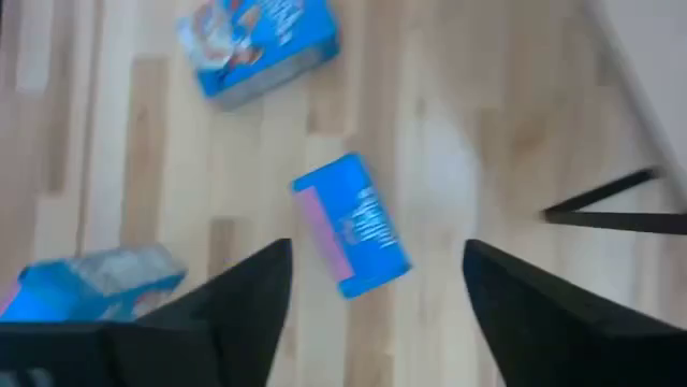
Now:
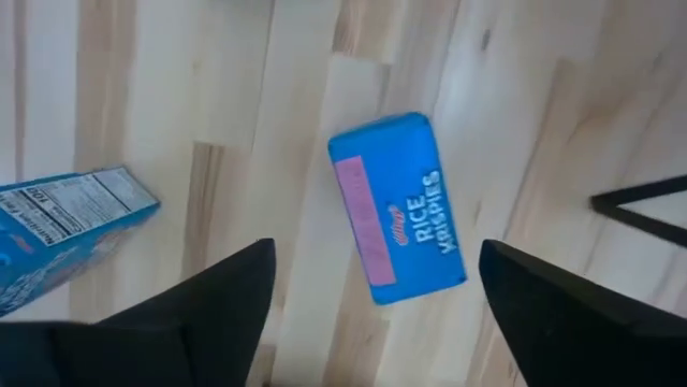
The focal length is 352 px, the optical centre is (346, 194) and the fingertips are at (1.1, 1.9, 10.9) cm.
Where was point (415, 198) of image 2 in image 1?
[355, 208]
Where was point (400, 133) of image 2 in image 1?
[340, 167]
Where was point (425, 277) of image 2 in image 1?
[377, 268]
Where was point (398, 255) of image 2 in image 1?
[351, 253]
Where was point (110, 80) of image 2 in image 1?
[149, 181]
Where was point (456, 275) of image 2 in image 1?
[400, 264]
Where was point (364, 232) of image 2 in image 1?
[323, 240]
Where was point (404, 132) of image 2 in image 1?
[342, 166]
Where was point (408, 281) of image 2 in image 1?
[364, 273]
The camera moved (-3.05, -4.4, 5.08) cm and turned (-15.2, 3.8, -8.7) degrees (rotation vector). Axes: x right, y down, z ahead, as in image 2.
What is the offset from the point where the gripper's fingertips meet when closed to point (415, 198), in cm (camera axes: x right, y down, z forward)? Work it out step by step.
In image 1: (355, 208)
Lens distortion: small
Without the rotation = (355, 208) rotated by (15.2, -3.8, 8.7) degrees = (336, 113)
Disparity in y = 113 - 198 = -85 px
Pixels from centre = 113 - 194 = -81 px
Depth = (focal length × move down - pixels from centre × move ahead) / disparity = (352 × (-4.4) - (-81) × 5.08) / (-85) = (-1548.8 - (-411.48)) / (-85) = -1137.32 / (-85) = 13.4 cm
Right of the camera = (x - centre x) × depth / focal length = (415 - 346) × 13.4 / 352 = 2.6 cm
Down from the camera = (y - centre y) × depth / focal length = (198 - 194) × 13.4 / 352 = 0.2 cm
From the fingertips = (right, down, depth) - fingertips = (2.6, 0.2, 13.4) - (1.1, 1.9, 10.9) = (1.5, -1.7, 2.5) cm
If I closed now, would that point be between the fingertips? no
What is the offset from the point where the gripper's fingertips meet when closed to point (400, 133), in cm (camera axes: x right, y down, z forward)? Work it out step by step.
In image 1: (340, 167)
Lens distortion: small
Without the rotation = (340, 167) rotated by (15.2, -3.8, 8.7) degrees = (327, 66)
Disparity in x = 327 - 400 = -73 px
Pixels from centre = 327 - 346 = -19 px
Depth = (focal length × move right - pixels from centre × move ahead) / disparity = (352 × (-3.05) - (-19) × 5.08) / (-73) = (-1073.6 - (-96.52)) / (-73) = -977.08 / (-73) = 13.4 cm
Right of the camera = (x - centre x) × depth / focal length = (400 - 346) × 13.4 / 352 = 2.1 cm
Down from the camera = (y - centre y) × depth / focal length = (133 - 194) × 13.4 / 352 = -2.3 cm
From the fingertips = (right, down, depth) - fingertips = (2.1, -2.3, 13.4) - (1.1, 1.9, 10.9) = (1.0, -4.2, 2.5) cm
If I closed now, would that point be between the fingertips? no
